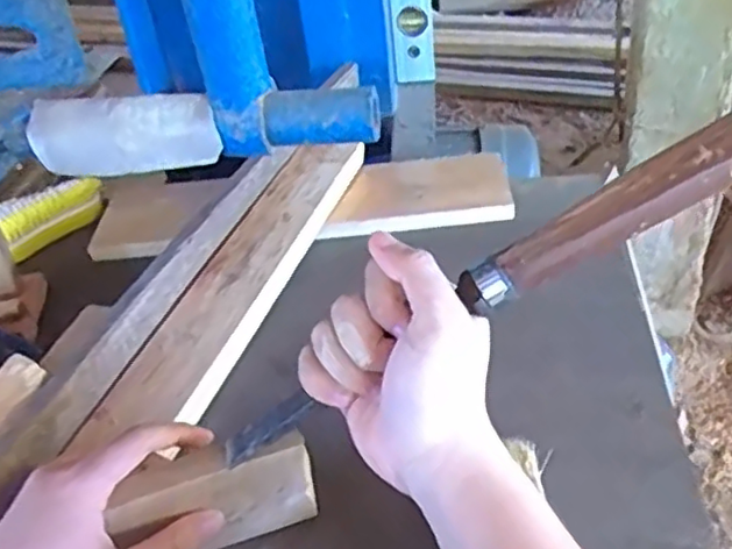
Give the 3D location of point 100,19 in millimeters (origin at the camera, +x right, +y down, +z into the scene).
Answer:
(-800, -771, 2243)

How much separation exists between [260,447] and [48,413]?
0.521 ft

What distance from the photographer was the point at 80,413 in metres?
0.490

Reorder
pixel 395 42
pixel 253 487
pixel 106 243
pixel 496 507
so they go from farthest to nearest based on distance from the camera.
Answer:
pixel 395 42
pixel 106 243
pixel 253 487
pixel 496 507

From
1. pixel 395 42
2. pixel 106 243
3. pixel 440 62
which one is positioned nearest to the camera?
pixel 106 243

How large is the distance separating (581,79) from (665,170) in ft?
6.190

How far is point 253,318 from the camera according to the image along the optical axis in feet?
1.890

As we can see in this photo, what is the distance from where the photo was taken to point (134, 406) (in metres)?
0.496

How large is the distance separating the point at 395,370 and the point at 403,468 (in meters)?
0.047

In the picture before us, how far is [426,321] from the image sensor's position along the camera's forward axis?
343 mm

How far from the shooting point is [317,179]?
0.687 m

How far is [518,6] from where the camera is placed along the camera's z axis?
2.457 meters

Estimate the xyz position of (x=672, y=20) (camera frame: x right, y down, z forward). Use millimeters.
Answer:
(420, -349, 994)

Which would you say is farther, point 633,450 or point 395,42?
point 395,42

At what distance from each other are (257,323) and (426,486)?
0.271m

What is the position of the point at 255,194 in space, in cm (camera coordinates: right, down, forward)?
(-10.1, -7.3, 67.7)

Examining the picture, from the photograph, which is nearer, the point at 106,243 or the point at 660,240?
the point at 106,243

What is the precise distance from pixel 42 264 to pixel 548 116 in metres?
1.670

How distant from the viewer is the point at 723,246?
1466 mm

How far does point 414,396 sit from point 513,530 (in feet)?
0.242

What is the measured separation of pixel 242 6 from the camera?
32.6 cm

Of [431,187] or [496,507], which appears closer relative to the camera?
[496,507]

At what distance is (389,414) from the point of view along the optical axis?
360 millimetres
